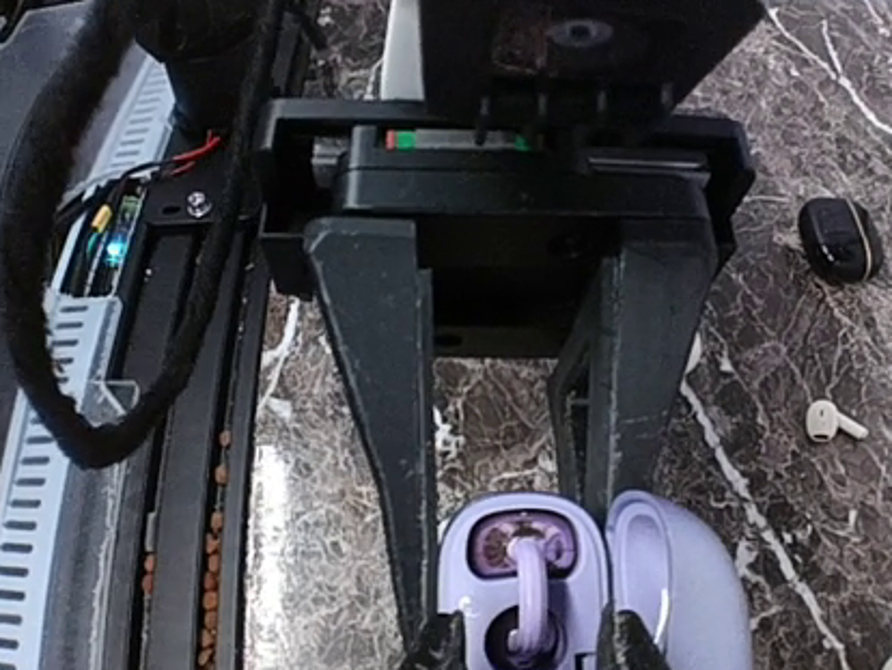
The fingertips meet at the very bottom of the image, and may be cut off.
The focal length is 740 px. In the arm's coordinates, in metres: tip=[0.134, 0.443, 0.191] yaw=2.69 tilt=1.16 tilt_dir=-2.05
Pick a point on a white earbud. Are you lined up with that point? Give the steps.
White earbud: pixel (824, 419)
Where the gripper would land if lowered vertically: (524, 662)
Offset right in the image: about 0.144 m
Offset up in the image: about 0.131 m
Image right, in the arm's axes = (cos(yaw), sin(yaw)) = (cos(2.69), sin(2.69)) = (-0.900, 0.436)
Image up, in the arm's axes = (-sin(yaw), cos(yaw)) = (-0.436, -0.900)
Move = offset right * image right + offset up * image up = 0.144 * (-0.900, 0.436) + 0.131 * (-0.436, -0.900) = (-0.187, -0.055) m
Goal = tip + move = (0.134, 0.443) + (-0.187, -0.055) = (-0.053, 0.388) m
Distance to move = sqrt((-0.187)^2 + (-0.055)^2) = 0.195 m
Lined up (within 0.02 m)? 0.195 >= 0.02, so no
